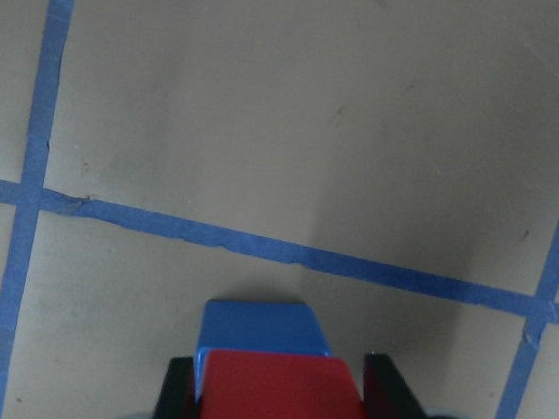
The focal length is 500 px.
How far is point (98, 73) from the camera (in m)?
0.212
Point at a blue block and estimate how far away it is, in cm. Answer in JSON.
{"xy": [233, 325], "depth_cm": 19.9}
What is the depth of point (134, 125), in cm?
21.5
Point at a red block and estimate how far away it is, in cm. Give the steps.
Pixel: (271, 406)
Endpoints: (201, 405), (362, 405)
Size in the image = 362 - 201 = 161 px
Actual size ≈ 4.7 cm
Depth = focal length × actual size / size in the image = 500 × 4.7 / 161 = 14.6 cm
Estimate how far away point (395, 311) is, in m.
0.229
